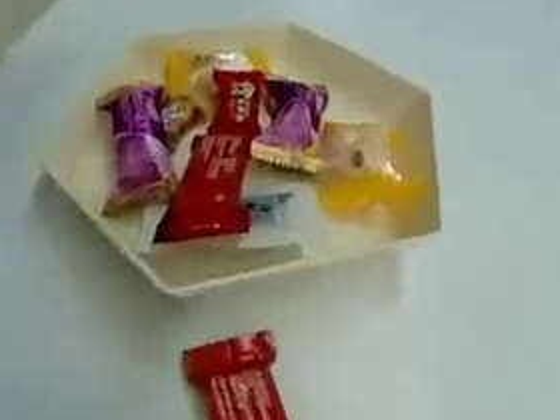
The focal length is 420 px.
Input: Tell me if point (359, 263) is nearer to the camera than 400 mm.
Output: yes
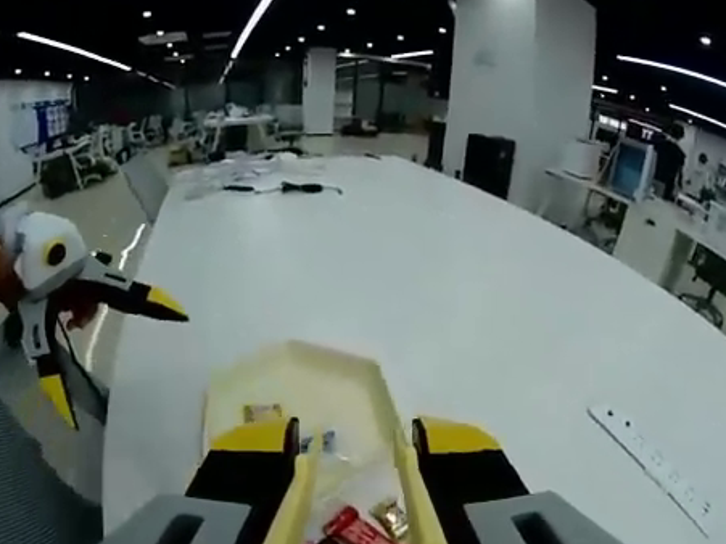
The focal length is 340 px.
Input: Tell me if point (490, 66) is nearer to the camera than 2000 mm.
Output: no
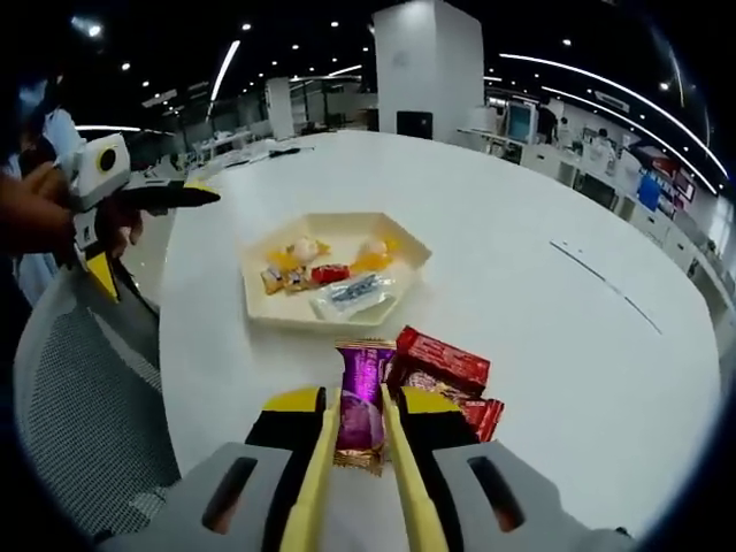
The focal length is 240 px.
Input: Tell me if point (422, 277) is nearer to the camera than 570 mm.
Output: yes
